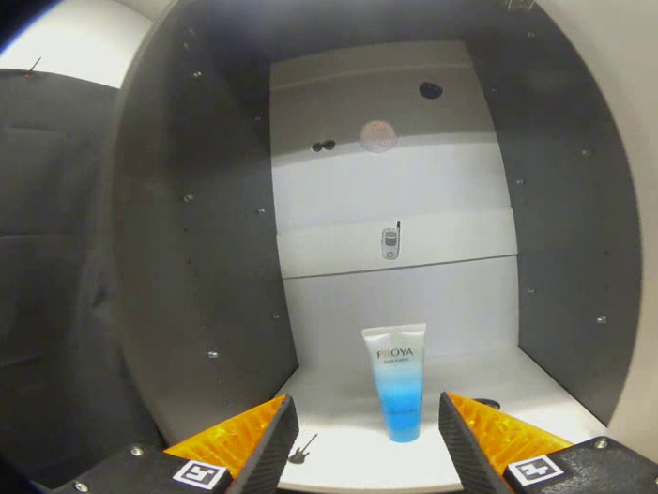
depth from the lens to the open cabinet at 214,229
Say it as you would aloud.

Thirty centimetres.

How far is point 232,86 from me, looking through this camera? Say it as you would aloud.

Thirty-four centimetres.

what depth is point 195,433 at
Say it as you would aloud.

Nineteen centimetres.

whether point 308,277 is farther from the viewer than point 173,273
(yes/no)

Yes.

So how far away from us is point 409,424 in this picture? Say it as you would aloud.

Twenty-two centimetres.

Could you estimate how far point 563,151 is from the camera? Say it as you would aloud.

Twenty-one centimetres.

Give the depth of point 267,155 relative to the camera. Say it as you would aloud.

Forty-four centimetres.

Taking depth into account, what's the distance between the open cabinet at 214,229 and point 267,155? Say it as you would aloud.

Twenty centimetres.

